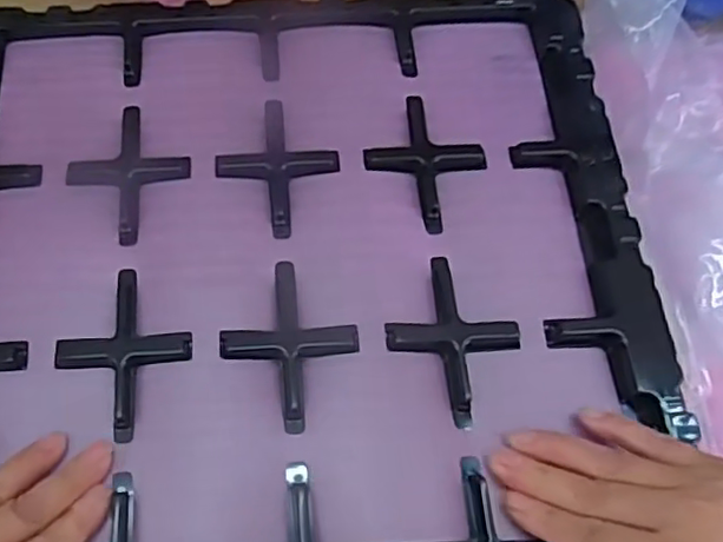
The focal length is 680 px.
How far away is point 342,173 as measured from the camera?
37.7 centimetres

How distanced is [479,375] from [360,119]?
0.160m

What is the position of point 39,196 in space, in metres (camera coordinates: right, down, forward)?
(-0.174, -0.041, 0.349)

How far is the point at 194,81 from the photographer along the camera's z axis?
397mm

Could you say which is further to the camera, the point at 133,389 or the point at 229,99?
the point at 229,99

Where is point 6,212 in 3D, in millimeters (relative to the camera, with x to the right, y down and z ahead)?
(-191, -32, 344)

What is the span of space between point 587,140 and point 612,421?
0.530 ft

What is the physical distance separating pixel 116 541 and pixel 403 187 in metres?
0.231

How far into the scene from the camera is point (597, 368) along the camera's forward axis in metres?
0.353

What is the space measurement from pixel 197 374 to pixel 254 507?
0.068 metres

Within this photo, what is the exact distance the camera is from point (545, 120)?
0.417m

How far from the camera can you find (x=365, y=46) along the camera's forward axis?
1.379 feet

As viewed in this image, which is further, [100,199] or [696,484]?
[100,199]

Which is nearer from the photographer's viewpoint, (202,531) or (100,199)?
(202,531)

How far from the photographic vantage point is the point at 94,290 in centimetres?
33.0

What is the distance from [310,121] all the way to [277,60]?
0.049 m

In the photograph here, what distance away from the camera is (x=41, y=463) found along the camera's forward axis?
0.279 metres

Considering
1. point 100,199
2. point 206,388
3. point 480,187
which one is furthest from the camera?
point 480,187

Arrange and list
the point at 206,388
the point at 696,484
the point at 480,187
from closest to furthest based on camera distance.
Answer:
the point at 696,484
the point at 206,388
the point at 480,187

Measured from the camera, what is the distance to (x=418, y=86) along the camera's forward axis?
1.363 ft

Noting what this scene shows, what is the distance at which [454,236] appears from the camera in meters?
0.372

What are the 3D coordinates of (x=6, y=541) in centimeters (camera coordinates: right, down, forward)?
(-14.1, 10.8, 24.5)

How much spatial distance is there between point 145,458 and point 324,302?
0.116 m
